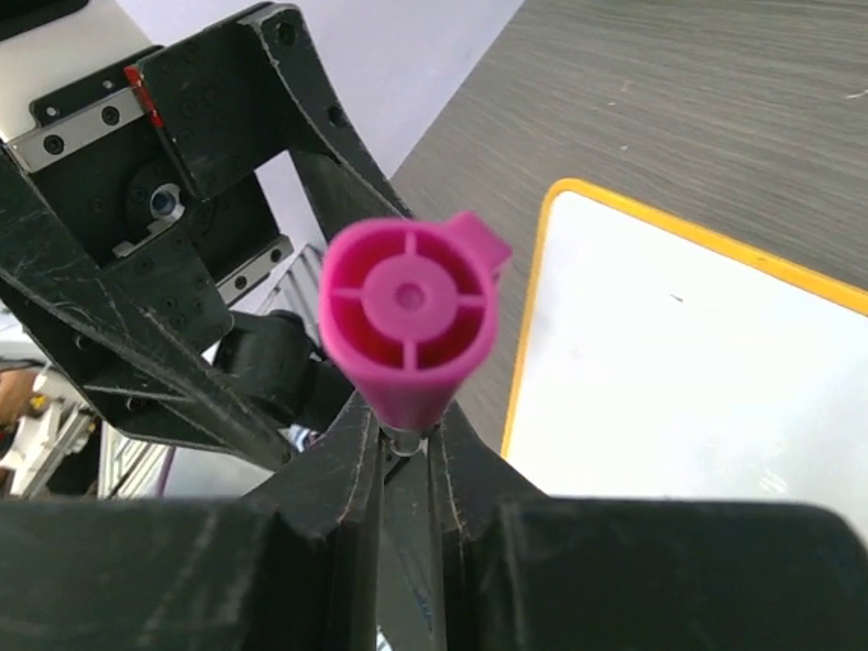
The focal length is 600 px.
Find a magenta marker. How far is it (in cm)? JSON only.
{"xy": [410, 311], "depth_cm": 5.9}
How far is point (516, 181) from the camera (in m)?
0.540
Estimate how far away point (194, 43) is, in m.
0.194
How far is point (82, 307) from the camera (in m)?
0.164
